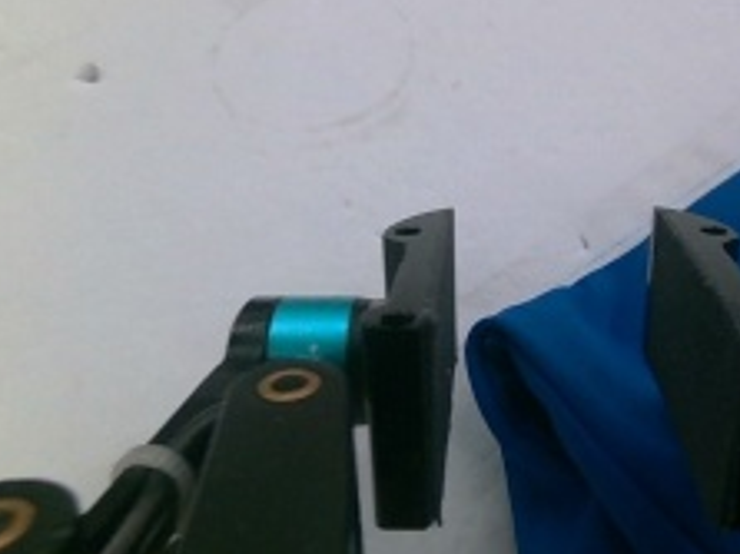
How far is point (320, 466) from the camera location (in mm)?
63

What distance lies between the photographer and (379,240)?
0.153m

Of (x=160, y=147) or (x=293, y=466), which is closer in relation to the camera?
(x=293, y=466)

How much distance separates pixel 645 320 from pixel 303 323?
2.13 inches

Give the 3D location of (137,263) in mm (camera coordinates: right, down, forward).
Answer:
(-47, -3, 159)

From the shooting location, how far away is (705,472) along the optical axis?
81 mm

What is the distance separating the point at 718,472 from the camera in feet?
0.252

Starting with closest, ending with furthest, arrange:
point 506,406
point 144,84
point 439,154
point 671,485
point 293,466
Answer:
1. point 293,466
2. point 671,485
3. point 506,406
4. point 439,154
5. point 144,84

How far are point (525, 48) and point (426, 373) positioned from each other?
0.121 m

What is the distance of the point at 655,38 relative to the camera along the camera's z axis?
17.0cm

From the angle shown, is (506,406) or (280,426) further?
(506,406)

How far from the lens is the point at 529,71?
17.0 centimetres

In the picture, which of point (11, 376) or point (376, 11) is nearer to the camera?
point (11, 376)

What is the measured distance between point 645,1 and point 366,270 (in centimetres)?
10.3

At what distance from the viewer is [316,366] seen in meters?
0.078

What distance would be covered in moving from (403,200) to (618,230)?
47 millimetres

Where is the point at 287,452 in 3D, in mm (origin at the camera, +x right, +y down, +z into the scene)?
(-7, 15, 65)

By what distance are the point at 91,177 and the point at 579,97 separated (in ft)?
0.369

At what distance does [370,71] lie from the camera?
17.7 centimetres

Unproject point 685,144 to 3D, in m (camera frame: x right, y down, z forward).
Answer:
(0.071, -0.030, 0.153)

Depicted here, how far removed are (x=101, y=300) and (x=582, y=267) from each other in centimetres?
9.8

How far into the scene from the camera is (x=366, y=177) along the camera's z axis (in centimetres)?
16.1

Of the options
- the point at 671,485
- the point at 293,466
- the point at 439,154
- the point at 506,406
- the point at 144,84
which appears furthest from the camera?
the point at 144,84
